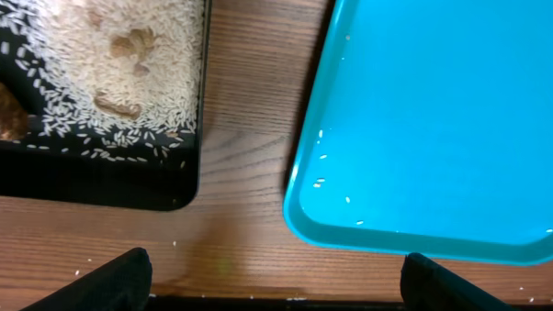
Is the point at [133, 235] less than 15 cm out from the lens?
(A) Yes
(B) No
(B) No
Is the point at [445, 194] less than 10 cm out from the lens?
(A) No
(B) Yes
(A) No
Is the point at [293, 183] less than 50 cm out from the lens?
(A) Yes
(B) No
(A) Yes
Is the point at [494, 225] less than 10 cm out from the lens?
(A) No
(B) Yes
(A) No
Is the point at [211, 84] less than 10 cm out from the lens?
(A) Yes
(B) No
(B) No
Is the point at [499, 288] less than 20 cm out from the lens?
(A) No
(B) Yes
(A) No
